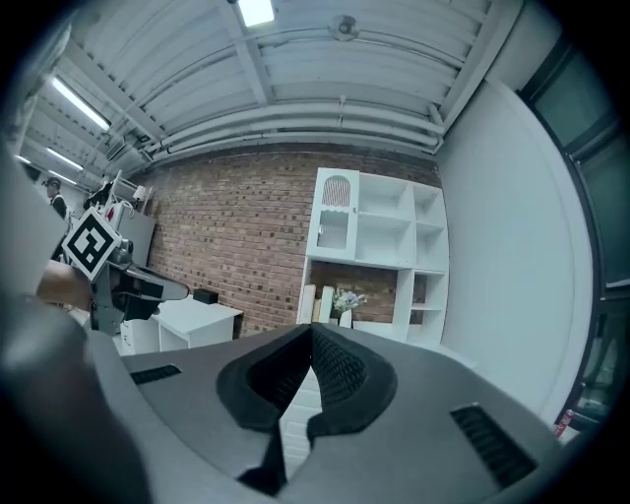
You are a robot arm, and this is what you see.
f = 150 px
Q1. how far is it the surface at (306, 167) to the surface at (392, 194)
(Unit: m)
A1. 0.85 metres

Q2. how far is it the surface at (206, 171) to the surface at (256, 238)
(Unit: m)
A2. 1.23 metres

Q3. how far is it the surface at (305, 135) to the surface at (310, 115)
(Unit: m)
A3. 0.21 metres

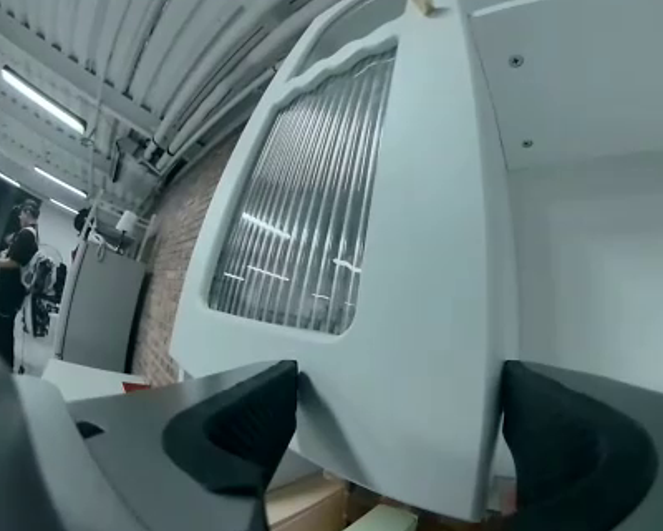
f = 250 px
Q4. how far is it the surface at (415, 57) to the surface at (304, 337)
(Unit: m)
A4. 0.19 metres

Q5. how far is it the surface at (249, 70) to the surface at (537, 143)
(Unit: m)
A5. 1.51 metres

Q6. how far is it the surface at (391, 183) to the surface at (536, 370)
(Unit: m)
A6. 0.10 metres

